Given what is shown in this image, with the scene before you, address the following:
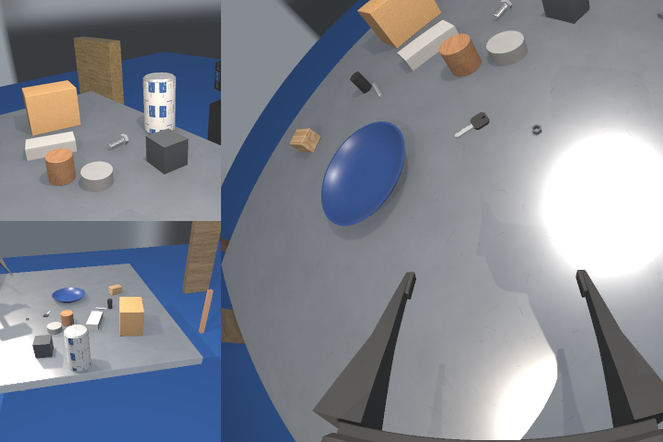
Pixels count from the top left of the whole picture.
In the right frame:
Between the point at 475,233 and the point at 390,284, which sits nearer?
the point at 475,233

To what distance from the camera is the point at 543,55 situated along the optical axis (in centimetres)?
30.4

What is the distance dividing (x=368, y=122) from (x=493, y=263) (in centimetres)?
29.9

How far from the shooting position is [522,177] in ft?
0.875

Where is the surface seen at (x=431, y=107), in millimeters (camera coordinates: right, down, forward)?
(-18, -152, 360)

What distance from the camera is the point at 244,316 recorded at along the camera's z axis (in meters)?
0.457

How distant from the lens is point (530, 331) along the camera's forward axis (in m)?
0.220

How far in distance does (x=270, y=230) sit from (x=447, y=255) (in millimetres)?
389

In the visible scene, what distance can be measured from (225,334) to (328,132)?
7.656ft

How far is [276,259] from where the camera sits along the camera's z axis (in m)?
0.435

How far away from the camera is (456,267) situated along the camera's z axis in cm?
27.2

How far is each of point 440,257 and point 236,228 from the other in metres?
0.592

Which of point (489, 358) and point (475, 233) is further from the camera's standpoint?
point (475, 233)

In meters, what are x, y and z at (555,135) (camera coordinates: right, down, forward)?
(0.114, -0.088, 0.263)

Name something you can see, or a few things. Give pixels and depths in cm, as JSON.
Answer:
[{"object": "bowl", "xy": [363, 173], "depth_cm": 37.4}, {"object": "key", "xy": [475, 123], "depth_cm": 31.1}, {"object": "cap", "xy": [506, 48], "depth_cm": 30.7}, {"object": "cylinder", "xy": [461, 54], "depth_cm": 31.7}, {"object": "nut", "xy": [535, 127], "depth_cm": 27.4}]

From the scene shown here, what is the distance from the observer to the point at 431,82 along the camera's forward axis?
380 mm

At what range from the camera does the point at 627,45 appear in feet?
0.827
